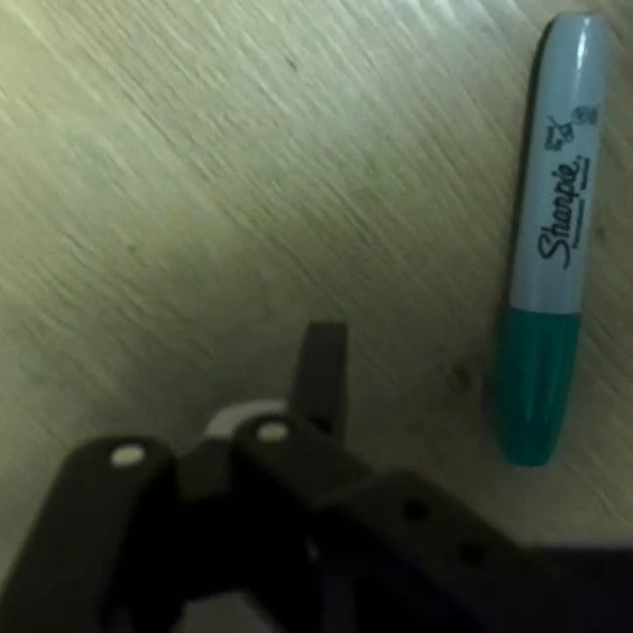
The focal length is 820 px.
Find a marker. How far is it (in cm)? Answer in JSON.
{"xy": [551, 238], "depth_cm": 23.7}
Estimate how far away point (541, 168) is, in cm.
23.5
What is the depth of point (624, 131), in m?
0.245
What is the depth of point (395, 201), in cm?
24.8
